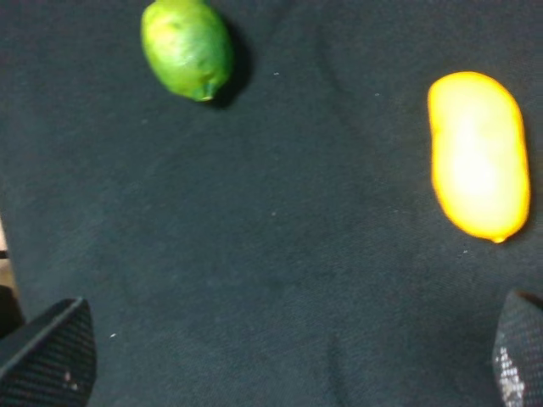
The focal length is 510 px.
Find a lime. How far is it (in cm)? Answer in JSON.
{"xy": [187, 48], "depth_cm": 36.7}
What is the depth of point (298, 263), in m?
0.400
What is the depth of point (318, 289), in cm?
39.6
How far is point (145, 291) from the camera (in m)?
0.415
